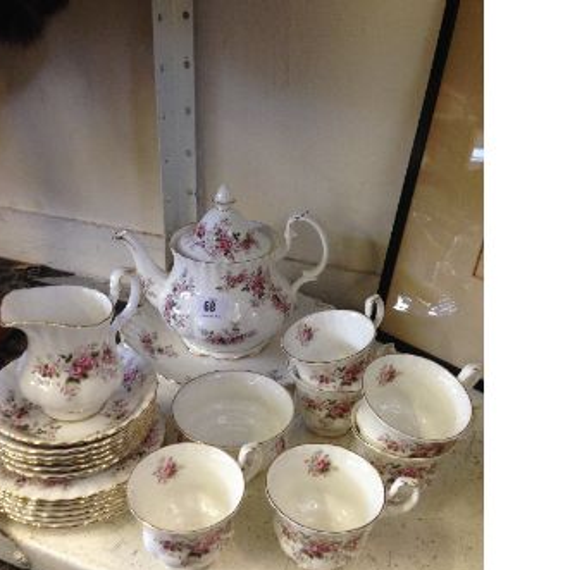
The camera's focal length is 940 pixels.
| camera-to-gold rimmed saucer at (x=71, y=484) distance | 804 mm. |
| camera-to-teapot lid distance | 906 mm. |
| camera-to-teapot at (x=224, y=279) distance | 915 mm. |
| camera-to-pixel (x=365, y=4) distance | 874 mm. |
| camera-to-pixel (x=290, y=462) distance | 819 mm. |
